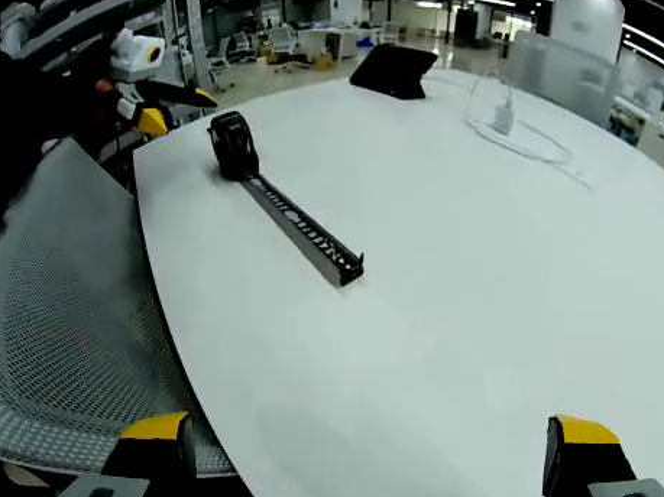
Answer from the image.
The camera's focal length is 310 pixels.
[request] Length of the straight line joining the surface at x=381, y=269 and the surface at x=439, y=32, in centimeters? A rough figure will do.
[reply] Roughly 600 cm.
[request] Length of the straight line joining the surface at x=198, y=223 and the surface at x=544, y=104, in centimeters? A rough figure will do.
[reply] Roughly 86 cm.
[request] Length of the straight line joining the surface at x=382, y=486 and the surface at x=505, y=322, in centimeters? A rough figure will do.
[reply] Roughly 15 cm.
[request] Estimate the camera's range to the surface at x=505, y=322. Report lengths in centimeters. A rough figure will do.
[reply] 21 cm, roughly.
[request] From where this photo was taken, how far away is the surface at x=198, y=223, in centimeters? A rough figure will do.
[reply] Somewhere near 33 cm.
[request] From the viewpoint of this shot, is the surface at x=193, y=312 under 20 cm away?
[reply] no
